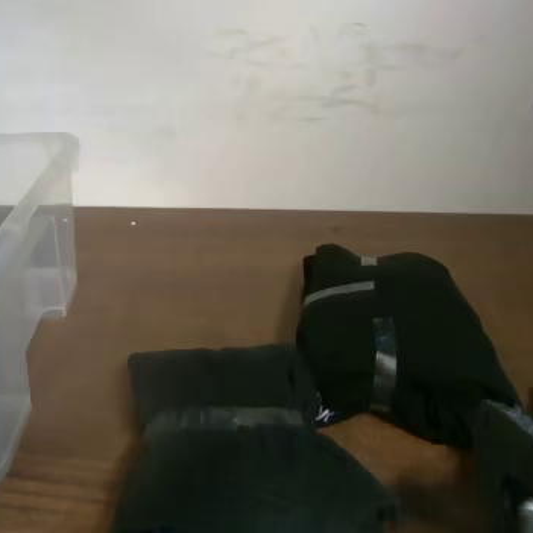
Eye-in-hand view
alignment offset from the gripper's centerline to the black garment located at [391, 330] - Right 124 millimetres, then down 103 millimetres.
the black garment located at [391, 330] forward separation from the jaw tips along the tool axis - 198 millimetres.
